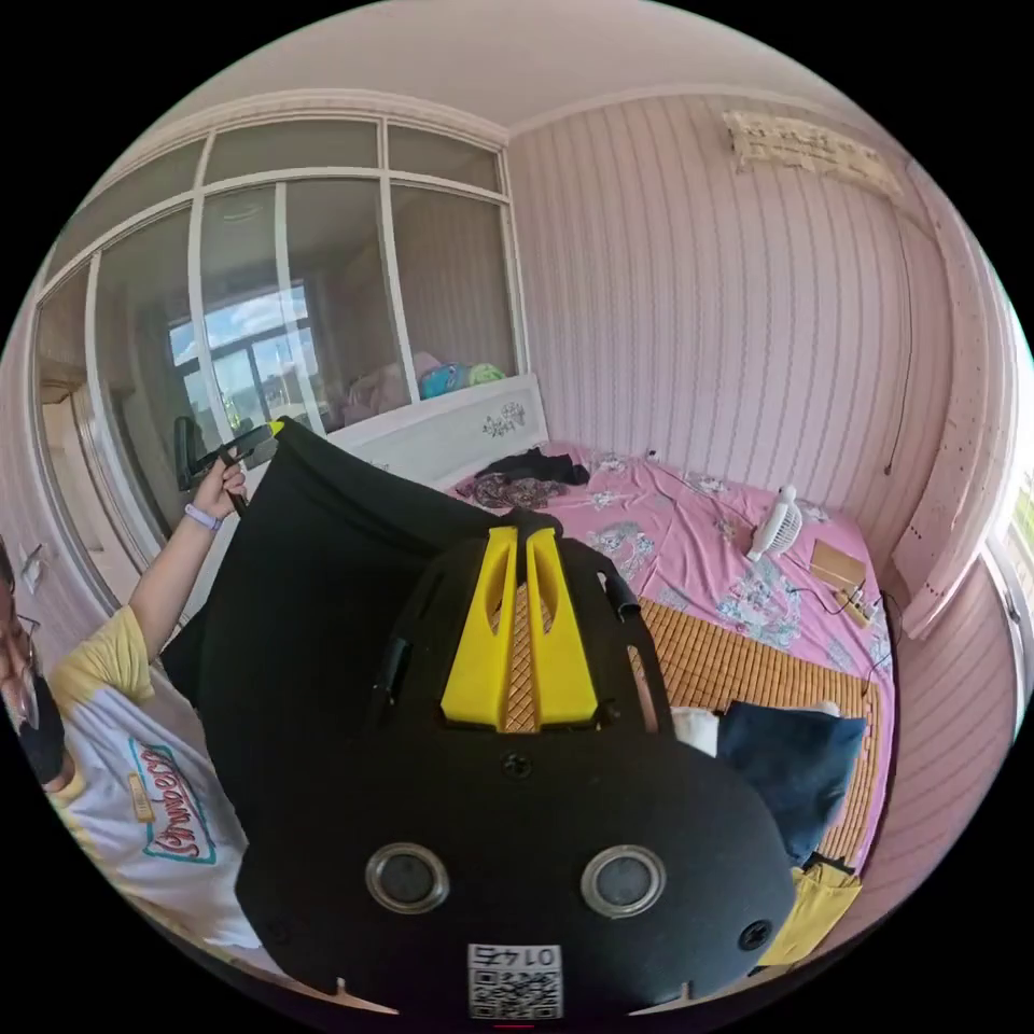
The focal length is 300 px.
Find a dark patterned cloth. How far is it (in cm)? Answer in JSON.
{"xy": [490, 490], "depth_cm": 156.6}
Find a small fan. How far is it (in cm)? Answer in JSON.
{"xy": [777, 533], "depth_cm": 86.4}
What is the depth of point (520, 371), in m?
1.924
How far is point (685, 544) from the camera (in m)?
1.110
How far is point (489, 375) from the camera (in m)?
1.771
